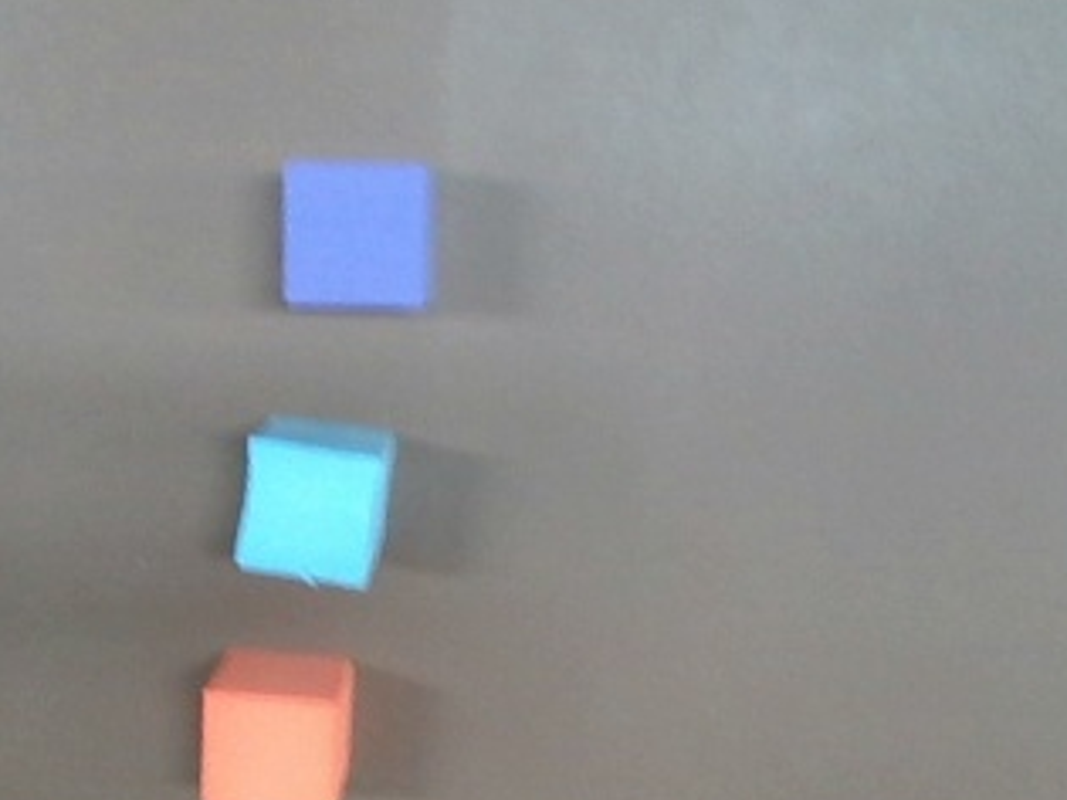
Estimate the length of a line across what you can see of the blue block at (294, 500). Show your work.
True size ≈ 6.4 cm
Opposite edges: (245, 493), (385, 513)
Size in the image = √((385 - 245)² + (513 - 493)²) = 141 px
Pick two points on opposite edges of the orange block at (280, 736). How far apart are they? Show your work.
True size ≈ 6.8 cm
Opposite edges: (205, 731), (350, 742)
Size in the image = √((350 - 205)² + (742 - 731)²) = 145 px
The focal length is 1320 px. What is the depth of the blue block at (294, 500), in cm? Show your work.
Depth = focal length · true size / size in the image = 1320 · 6.4 / 141 = 59.9 cm
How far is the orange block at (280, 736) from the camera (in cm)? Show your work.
Depth = focal length · true size / size in the image = 1320 · 6.8 / 145 = 61.9 cm
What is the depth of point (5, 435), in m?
0.648
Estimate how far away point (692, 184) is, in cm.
59.5
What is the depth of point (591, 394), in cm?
62.0
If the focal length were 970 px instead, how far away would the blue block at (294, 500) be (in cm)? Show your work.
Depth = focal length · true size / size in the image = 970 · 6.4 / 141 = 44.0 cm
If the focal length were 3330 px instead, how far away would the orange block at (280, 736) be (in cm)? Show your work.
Depth = focal length · true size / size in the image = 3330 · 6.8 / 145 = 156.2 cm
